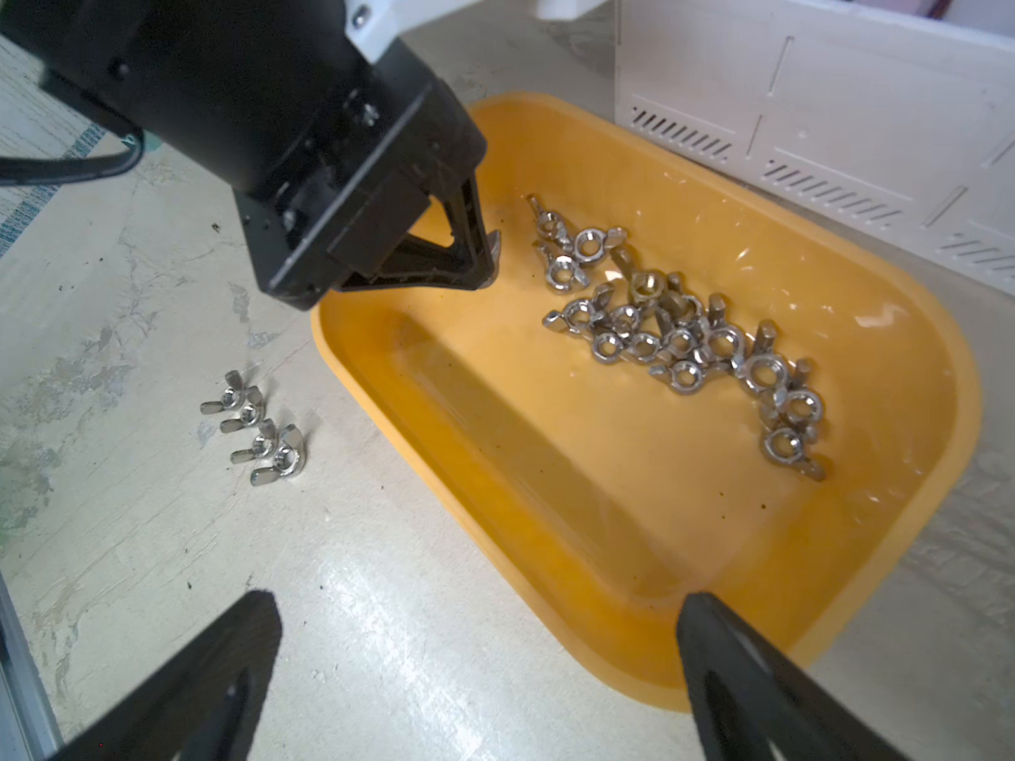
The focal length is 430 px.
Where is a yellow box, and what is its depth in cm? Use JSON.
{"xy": [609, 484], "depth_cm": 21.5}
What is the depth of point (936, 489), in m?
0.126
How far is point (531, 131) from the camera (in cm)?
22.8
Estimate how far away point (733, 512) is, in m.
0.196
